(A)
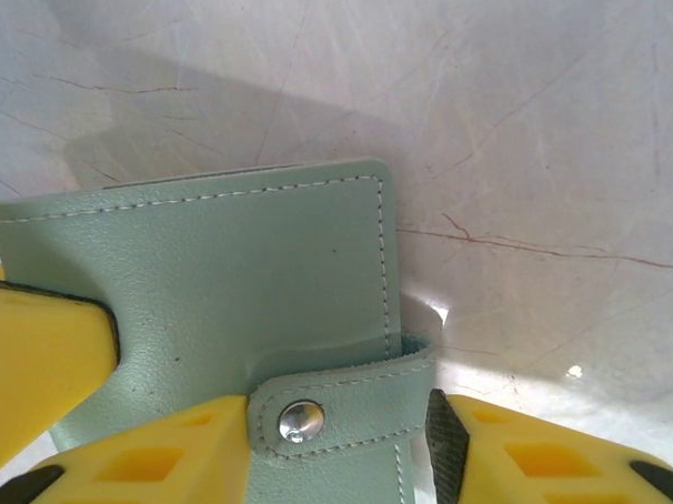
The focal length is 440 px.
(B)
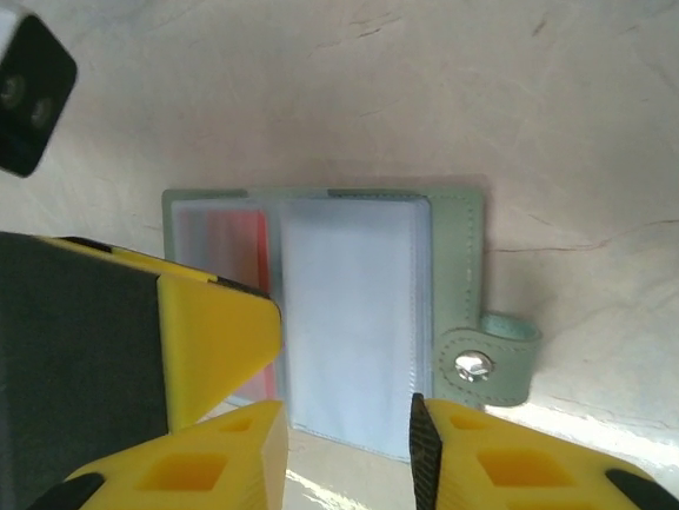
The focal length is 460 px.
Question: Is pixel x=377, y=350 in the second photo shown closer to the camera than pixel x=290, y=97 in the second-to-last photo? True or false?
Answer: false

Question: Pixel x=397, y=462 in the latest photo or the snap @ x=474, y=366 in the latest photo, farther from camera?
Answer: pixel x=397, y=462 in the latest photo

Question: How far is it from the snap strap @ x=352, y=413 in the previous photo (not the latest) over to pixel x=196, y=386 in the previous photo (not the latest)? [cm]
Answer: 3

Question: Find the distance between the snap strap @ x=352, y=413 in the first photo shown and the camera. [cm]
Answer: 9

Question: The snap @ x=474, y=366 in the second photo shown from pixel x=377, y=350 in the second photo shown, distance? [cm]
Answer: 4

